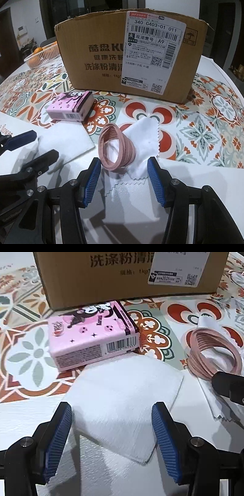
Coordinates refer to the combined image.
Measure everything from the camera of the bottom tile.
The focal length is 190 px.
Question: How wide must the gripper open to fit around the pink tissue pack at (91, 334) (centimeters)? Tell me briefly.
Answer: It's about 6.9 cm across.

